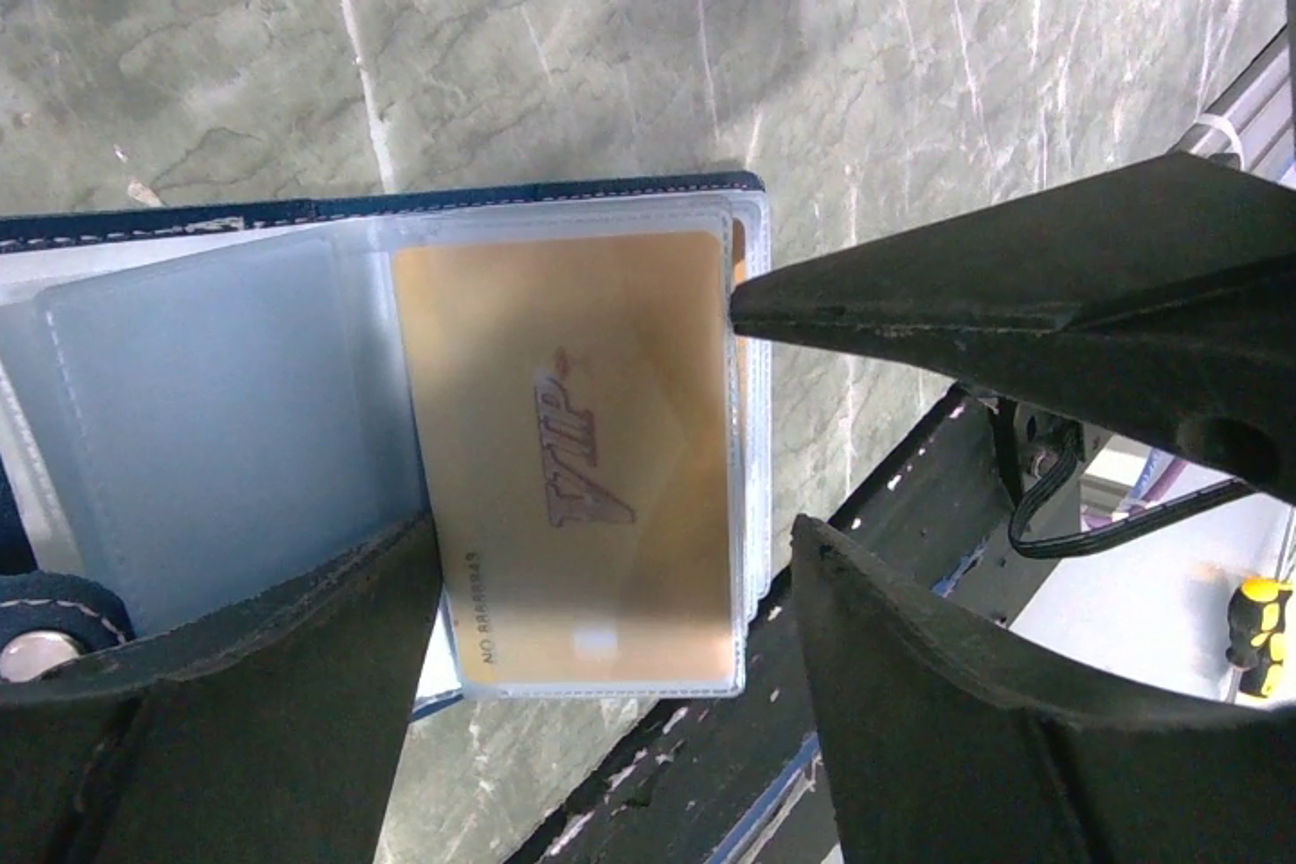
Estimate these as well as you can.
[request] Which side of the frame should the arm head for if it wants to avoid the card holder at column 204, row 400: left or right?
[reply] right
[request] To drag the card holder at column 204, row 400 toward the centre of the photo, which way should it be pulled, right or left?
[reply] right
